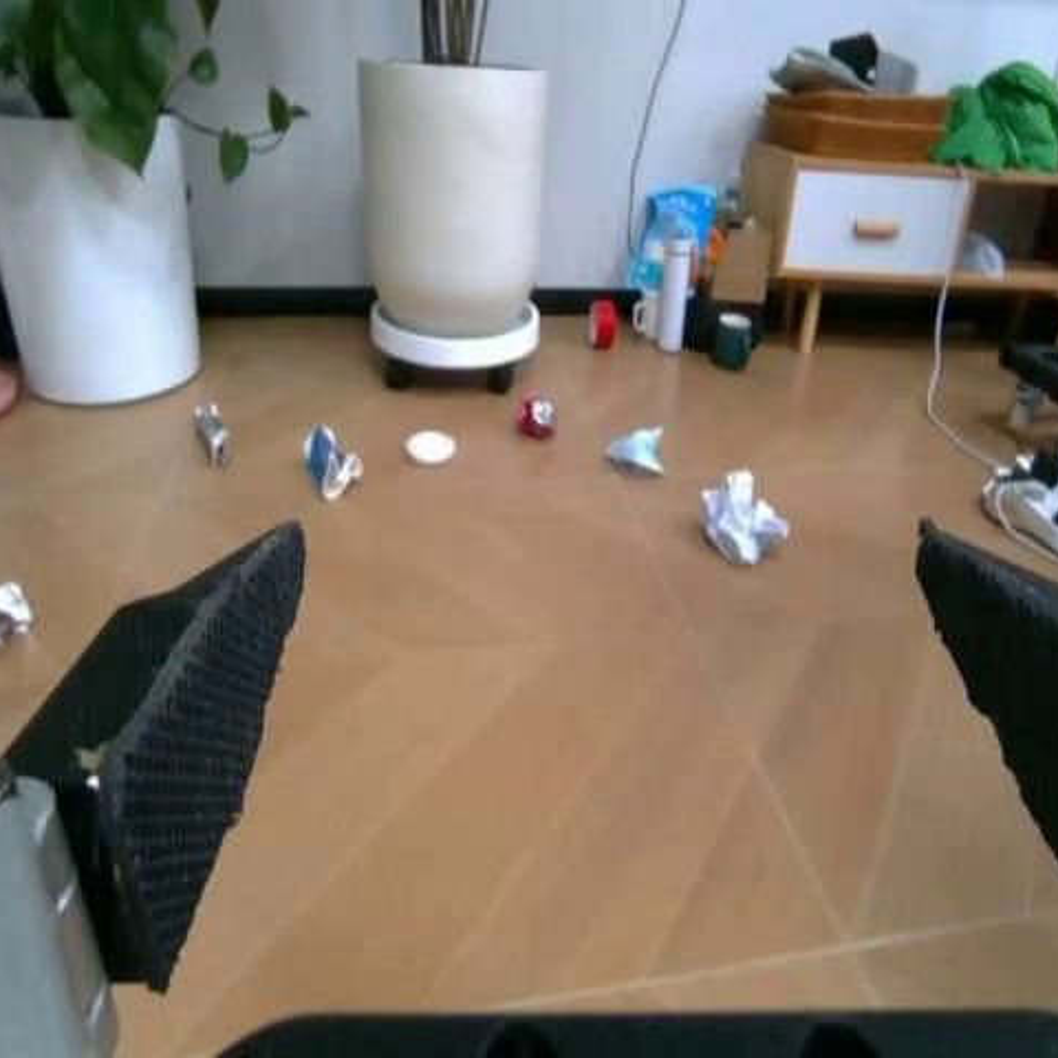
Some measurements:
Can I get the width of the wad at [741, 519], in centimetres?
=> 11.4 cm
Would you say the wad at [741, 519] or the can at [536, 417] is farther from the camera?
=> the can
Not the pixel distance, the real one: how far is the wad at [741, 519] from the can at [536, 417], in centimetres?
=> 44.3 cm
